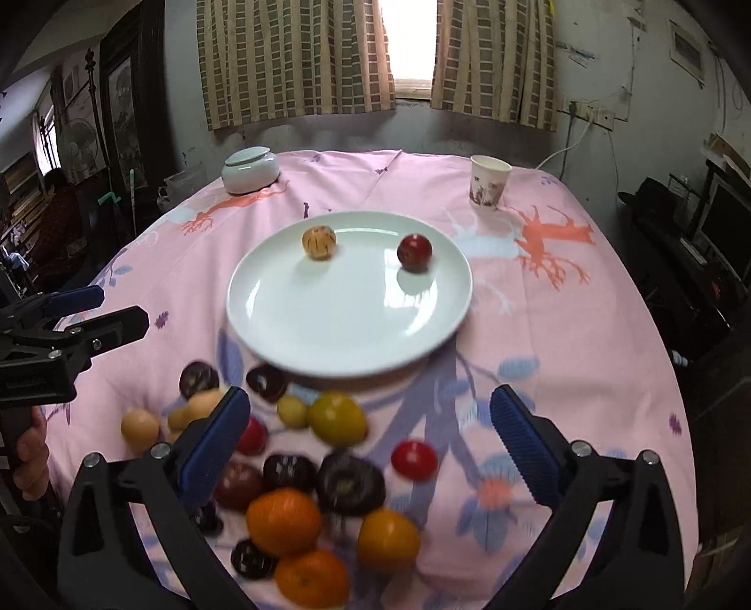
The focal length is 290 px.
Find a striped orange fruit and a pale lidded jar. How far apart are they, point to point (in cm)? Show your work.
Striped orange fruit: at (318, 242), depth ≈ 32.8 cm
Pale lidded jar: at (249, 170), depth ≈ 53.3 cm
Offset in the image plane ≈ 29.6 cm
Depth offset = 53.3 - 32.8 = 20.5 cm
Distance = sqrt(offset in the image plane^2 + depth offset^2) = sqrt(29.6^2 + 20.5^2) = 36.0 cm
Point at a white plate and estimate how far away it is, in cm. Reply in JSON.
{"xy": [328, 329], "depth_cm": 27.2}
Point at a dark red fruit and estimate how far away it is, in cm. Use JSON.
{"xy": [413, 252], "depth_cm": 30.5}
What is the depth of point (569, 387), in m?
0.202
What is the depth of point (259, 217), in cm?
44.9
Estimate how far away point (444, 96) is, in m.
0.803
